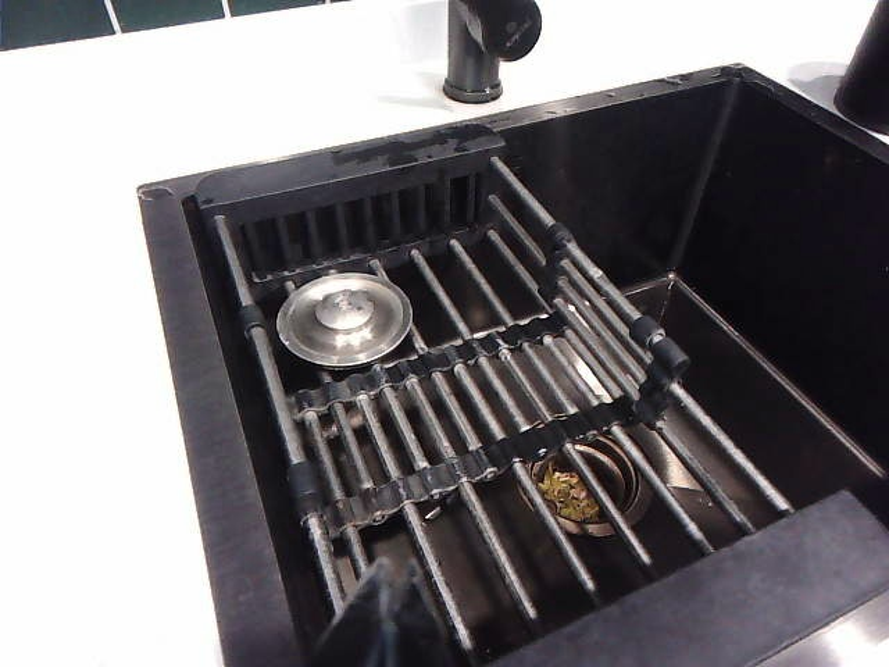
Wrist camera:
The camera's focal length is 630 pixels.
Projected onto the approach axis, the distance from the fingertips to the faucet comes to 15.6 inches.
Lining the jaws up with the faucet requires a translation of 1.1 inches to the right and 2.1 inches up.
From the end effector fingertips to the round steel drain plug at <341, 320> it is 12.4 inches.
